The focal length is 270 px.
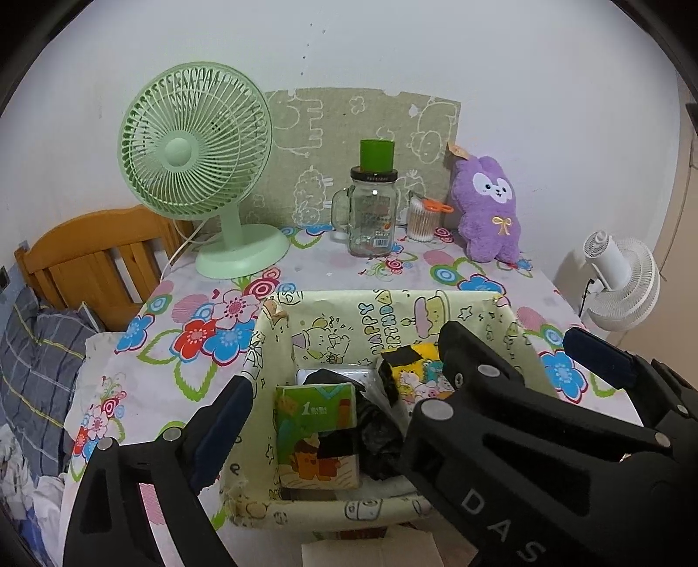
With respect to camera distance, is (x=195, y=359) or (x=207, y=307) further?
(x=207, y=307)

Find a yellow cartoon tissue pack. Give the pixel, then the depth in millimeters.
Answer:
(415, 375), 189 millimeters

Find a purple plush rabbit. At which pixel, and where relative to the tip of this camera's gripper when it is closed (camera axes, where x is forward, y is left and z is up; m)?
(489, 210), offset (0.275, -0.241, 0.201)

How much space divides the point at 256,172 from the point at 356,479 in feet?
1.087

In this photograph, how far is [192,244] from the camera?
0.474 m

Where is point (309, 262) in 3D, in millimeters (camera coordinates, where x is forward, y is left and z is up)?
(416, 67, 67)

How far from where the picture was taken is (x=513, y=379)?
2.73 inches

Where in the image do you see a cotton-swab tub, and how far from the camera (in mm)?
(423, 218), 453 mm

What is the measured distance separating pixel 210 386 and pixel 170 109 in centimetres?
31.0

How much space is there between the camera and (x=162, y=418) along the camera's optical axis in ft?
0.655

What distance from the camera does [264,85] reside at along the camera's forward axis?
0.341 metres

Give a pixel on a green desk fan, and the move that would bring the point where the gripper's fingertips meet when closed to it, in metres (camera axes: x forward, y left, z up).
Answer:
(196, 166), offset (0.108, 0.176, 0.192)

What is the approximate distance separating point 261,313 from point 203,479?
4.96 inches

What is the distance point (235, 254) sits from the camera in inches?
15.69

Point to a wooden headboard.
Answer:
[87,257]

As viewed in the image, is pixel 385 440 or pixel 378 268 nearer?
pixel 385 440

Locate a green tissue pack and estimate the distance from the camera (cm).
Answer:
[319, 432], 15.1 cm

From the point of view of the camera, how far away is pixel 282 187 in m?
0.480

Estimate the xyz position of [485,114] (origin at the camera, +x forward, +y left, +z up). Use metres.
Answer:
(0.387, -0.269, 0.384)

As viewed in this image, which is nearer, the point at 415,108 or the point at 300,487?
the point at 300,487

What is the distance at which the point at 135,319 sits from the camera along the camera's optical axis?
0.303 meters

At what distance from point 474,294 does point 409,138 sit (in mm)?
383

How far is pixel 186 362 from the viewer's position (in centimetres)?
25.8
